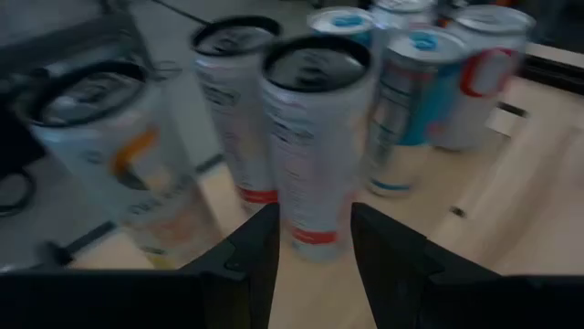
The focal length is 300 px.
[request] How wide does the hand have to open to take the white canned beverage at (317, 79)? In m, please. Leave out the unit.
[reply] 0.049
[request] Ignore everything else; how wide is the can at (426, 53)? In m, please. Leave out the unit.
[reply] 0.047
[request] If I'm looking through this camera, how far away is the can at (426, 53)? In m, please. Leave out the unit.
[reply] 0.183
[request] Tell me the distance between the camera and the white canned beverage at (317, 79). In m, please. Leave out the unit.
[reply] 0.133
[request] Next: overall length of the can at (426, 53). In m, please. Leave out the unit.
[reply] 0.138
